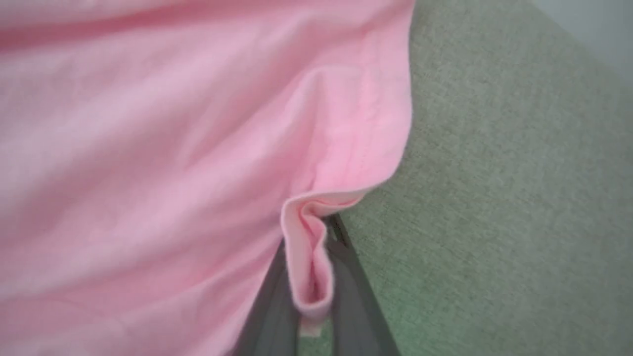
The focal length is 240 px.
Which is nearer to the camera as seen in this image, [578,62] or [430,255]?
[430,255]

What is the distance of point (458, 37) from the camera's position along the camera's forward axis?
123 millimetres

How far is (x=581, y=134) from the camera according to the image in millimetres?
132

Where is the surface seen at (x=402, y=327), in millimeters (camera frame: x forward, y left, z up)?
(100, -37, -62)

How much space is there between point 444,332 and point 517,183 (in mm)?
80

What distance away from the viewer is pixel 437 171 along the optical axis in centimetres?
11.0

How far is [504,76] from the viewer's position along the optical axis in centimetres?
12.5

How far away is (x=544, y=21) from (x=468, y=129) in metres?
0.102

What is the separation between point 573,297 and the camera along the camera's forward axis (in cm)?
11.9

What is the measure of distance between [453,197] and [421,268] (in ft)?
0.115

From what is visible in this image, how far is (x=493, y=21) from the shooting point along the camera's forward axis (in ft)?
0.427

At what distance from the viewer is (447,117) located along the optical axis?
0.115m

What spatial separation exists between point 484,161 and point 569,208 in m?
0.059

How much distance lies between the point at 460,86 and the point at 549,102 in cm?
6.0

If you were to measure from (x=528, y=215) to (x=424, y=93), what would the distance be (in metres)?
0.080

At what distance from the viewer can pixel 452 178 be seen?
11.1 centimetres

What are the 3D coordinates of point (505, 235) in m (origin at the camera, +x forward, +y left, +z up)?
(0.114, -0.092, -0.028)

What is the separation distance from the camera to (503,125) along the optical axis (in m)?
0.121

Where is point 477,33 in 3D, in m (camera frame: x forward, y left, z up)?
(0.126, -0.088, 0.077)

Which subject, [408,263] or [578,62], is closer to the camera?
[408,263]

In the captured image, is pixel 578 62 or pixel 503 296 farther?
pixel 578 62
